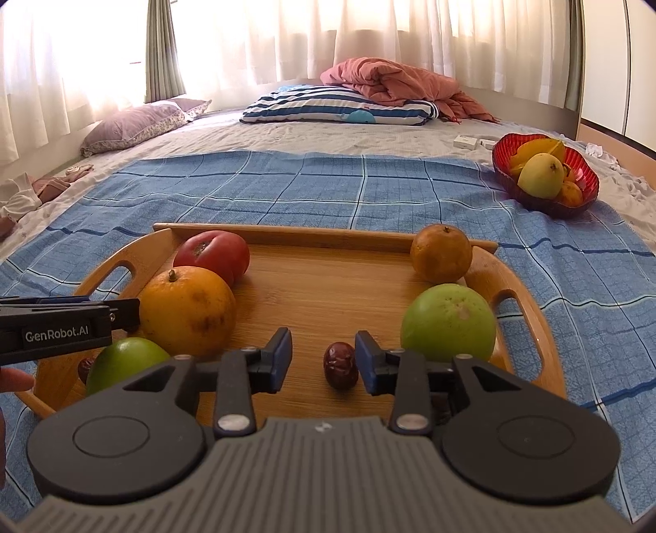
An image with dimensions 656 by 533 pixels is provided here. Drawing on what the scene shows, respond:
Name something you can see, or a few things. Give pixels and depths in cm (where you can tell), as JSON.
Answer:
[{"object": "green apple", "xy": [449, 322], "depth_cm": 14.9}, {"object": "pink blanket", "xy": [394, 84], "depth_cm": 88.9}, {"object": "red tomato", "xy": [213, 255], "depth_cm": 22.7}, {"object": "striped pillow", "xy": [340, 109], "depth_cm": 93.3}, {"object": "red glass bowl", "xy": [541, 204]}, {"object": "wooden tray", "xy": [324, 236], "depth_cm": 29.2}]

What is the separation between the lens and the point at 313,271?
26.7 centimetres

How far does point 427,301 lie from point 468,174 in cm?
41.9

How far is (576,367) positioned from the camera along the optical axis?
16.0 cm

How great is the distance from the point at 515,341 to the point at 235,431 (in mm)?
208

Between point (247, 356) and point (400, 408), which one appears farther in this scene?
point (247, 356)

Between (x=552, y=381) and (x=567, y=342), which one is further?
(x=567, y=342)

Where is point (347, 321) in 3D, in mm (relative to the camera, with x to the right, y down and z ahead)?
(17, 44, 218)

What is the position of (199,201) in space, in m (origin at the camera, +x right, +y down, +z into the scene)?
(-0.175, -0.083, 0.401)

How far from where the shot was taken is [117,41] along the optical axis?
1.006 metres

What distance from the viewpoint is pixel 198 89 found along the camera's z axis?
1421 millimetres

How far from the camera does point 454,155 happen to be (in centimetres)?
60.7

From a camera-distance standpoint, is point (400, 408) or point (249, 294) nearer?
point (400, 408)

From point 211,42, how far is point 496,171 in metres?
1.573

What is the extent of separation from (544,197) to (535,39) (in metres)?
1.438

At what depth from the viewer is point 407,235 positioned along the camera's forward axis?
283 millimetres

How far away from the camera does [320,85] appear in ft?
3.568

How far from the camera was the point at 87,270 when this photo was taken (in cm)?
27.7
